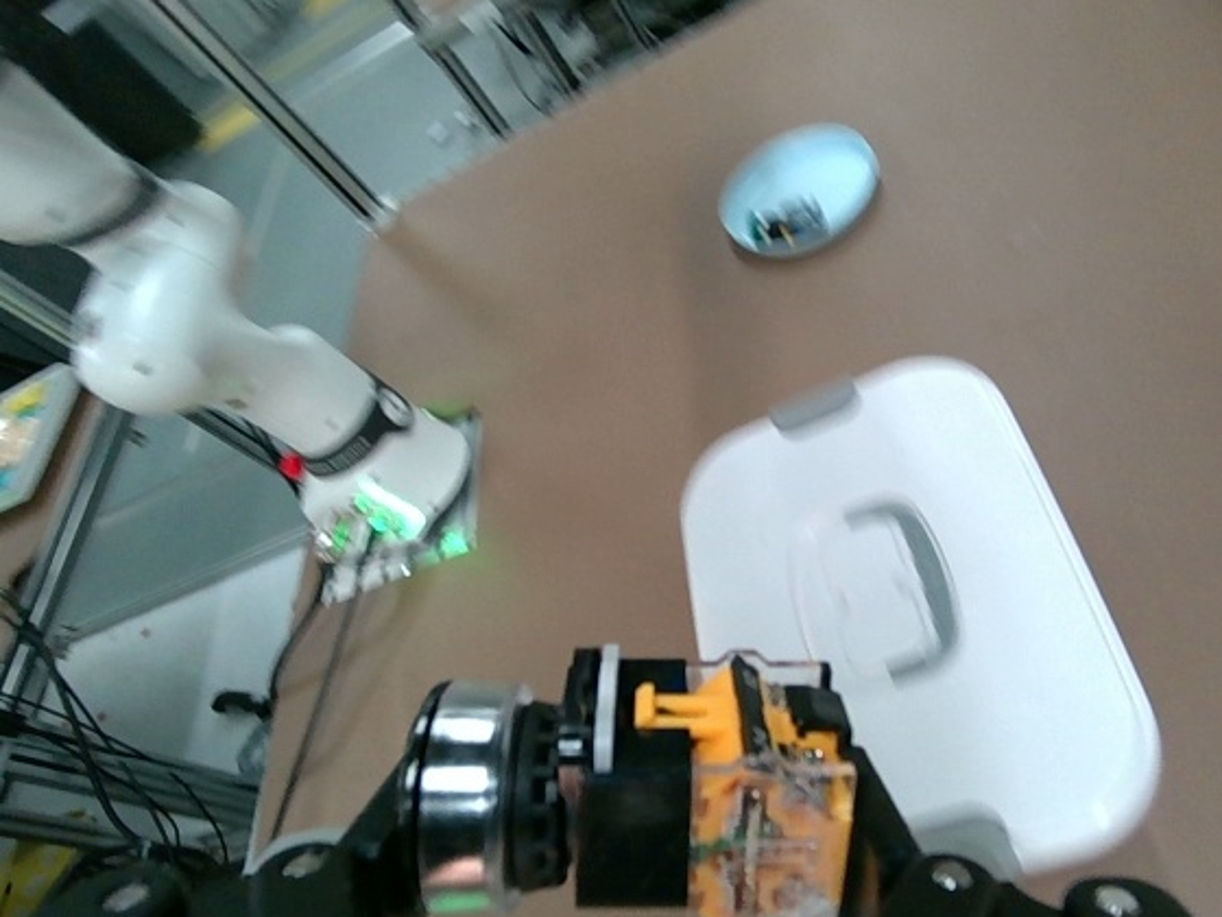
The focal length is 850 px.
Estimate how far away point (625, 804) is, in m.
0.12
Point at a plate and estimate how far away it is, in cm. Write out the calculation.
Location: (797, 195)
Edges: (728, 235), (871, 149)
Apparent size = √((871 − 728)² + (235 − 149)²) = 167 px
Physical size ≈ 18.7 cm
Distance = focal length × physical size ÷ apparent size = 850 × 18.7 ÷ 167 = 95.2 cm
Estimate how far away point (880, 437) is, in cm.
57.8
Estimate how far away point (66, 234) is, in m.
0.66
